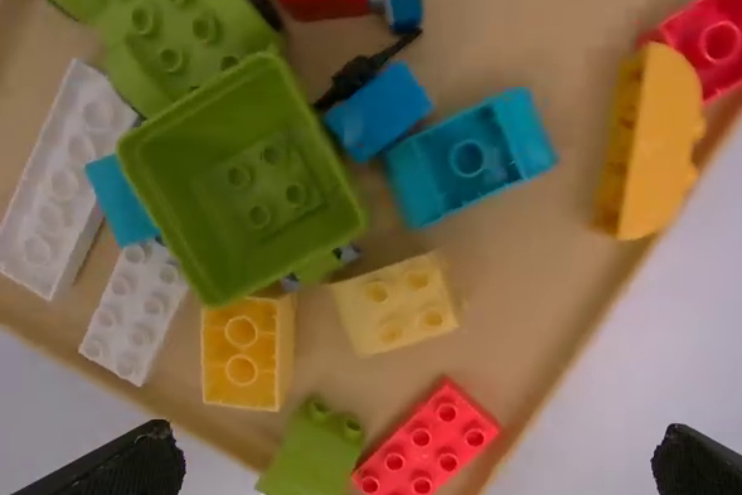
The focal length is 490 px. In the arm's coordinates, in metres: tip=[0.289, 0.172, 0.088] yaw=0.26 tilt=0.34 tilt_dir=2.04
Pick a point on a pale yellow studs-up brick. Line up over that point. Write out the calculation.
Pale yellow studs-up brick: at (394, 305)
Spot straight below the gripper: (434, 330)
Offset right in the image ~ -0.015 m
Offset up in the image ~ 0.010 m
Image right, in the arm's axes = (cos(yaw), sin(yaw)) = (cos(0.26), sin(0.26)) = (0.966, 0.257)
Image up, in the arm's axes = (-sin(yaw), cos(yaw)) = (-0.257, 0.966)
Move = offset right * image right + offset up * image up = -0.015 * (0.966, 0.257) + 0.010 * (-0.257, 0.966) = (-0.017, 0.006) m
Target = tip + move = (0.289, 0.172) + (-0.017, 0.006) = (0.272, 0.178) m
Length of the move = sqrt((-0.017)**2 + 0.006**2) = 0.018 m
Lined up before the move (within 0.02 m)? 0.018 < 0.02, so yes
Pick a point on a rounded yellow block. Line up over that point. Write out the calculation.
Rounded yellow block: at (660, 142)
Spot straight below the gripper: (434, 330)
Offset right in the image ~ 0.075 m
Offset up in the image ~ 0.068 m
Image right, in the arm's axes = (cos(yaw), sin(yaw)) = (cos(0.26), sin(0.26)) = (0.966, 0.257)
Image up, in the arm's axes = (-sin(yaw), cos(yaw)) = (-0.257, 0.966)
Move = offset right * image right + offset up * image up = 0.075 * (0.966, 0.257) + 0.068 * (-0.257, 0.966) = (0.055, 0.085) m
Target = tip + move = (0.289, 0.172) + (0.055, 0.085) = (0.344, 0.257) m
Length of the move = sqrt(0.055**2 + 0.085**2) = 0.101 m
Lined up before the move (within 0.02 m)? 0.101 >= 0.02, so no
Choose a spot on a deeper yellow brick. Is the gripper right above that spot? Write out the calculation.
Deeper yellow brick: at (248, 350)
Spot straight below the gripper: (434, 330)
Offset right in the image ~ -0.075 m
Offset up in the image ~ -0.009 m
Image right, in the arm's axes = (cos(yaw), sin(yaw)) = (cos(0.26), sin(0.26)) = (0.966, 0.257)
Image up, in the arm's axes = (-sin(yaw), cos(yaw)) = (-0.257, 0.966)
Move = offset right * image right + offset up * image up = -0.075 * (0.966, 0.257) + (-0.009) * (-0.257, 0.966) = (-0.070, -0.028) m
Target = tip + move = (0.289, 0.172) + (-0.070, -0.028) = (0.219, 0.144) m
Length of the move = sqrt((-0.070)**2 + (-0.028)**2) = 0.075 m
Lined up (within 0.02 m)? 0.075 >= 0.02, so no
